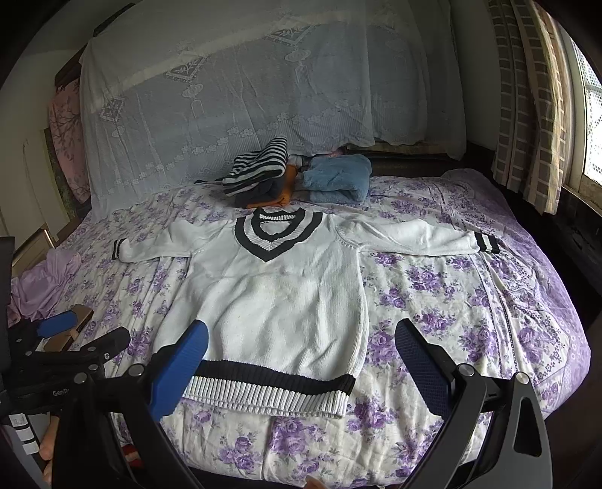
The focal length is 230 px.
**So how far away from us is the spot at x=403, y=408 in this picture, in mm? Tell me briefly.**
208 mm from the camera.

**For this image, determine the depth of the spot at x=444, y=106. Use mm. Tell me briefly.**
687 mm from the camera.

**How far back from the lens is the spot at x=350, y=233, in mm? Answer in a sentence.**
The camera is 499 mm from the spot at x=350, y=233.

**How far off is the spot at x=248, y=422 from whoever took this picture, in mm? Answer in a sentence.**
That's 210 mm.

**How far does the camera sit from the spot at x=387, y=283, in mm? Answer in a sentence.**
The spot at x=387, y=283 sits about 379 mm away.

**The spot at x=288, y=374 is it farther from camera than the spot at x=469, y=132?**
no

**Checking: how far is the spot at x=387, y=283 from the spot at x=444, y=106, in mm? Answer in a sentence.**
It's about 864 mm.

